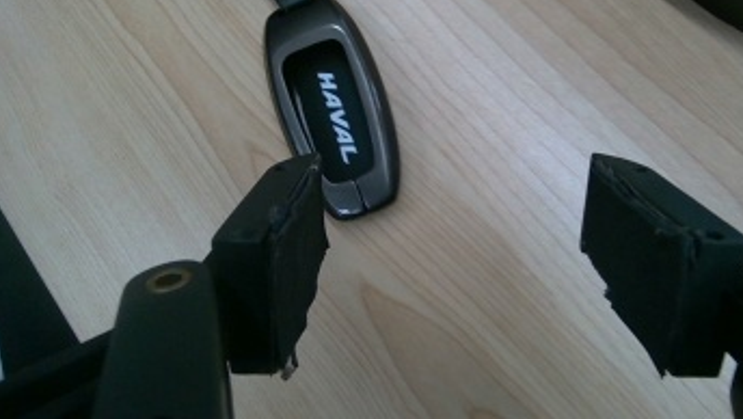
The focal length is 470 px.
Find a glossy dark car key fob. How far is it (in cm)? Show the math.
Location: (325, 76)
Edges: (268, 71), (361, 37)
Size in pixels = sqrt((361 - 268)^2 + (71 - 37)^2) = 99 px
Real size: about 3.8 cm
Distance from the camera = focal length * real size / size in pixels = 470 * 3.8 / 99 = 18.0 cm
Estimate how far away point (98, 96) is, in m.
0.204
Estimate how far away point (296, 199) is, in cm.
8.1
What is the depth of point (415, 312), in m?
0.170
